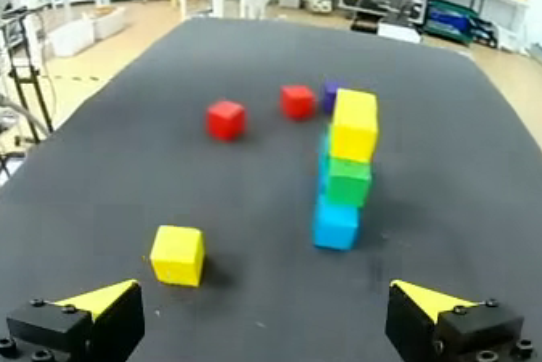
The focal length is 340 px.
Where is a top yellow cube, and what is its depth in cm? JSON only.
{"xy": [354, 123], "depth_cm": 24.5}
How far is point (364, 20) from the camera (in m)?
3.344
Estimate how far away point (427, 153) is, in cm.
37.5
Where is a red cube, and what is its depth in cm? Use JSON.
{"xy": [225, 118], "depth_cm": 35.5}
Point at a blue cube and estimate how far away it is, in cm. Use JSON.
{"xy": [336, 222], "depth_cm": 25.1}
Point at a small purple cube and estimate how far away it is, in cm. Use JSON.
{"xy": [325, 98], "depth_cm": 43.0}
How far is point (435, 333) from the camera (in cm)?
6.9
